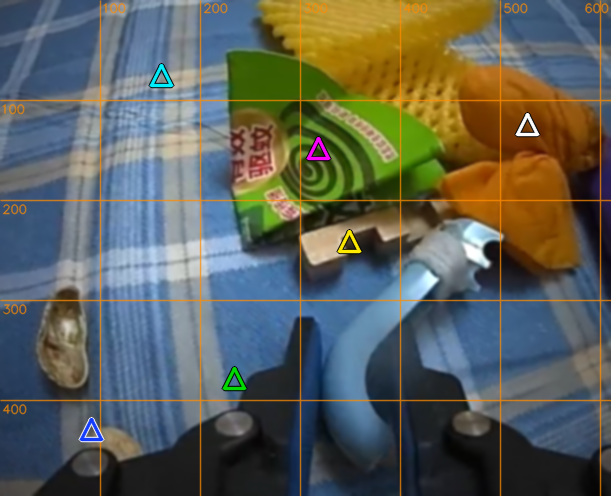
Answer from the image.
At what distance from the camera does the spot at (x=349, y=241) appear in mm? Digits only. 142
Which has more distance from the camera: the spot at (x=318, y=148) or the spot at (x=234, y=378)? spot at (x=318, y=148)
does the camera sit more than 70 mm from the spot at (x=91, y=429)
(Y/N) Y
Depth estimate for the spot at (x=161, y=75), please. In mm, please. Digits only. 187
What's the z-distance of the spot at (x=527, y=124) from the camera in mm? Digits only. 132
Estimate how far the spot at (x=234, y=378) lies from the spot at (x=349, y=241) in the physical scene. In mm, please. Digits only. 52
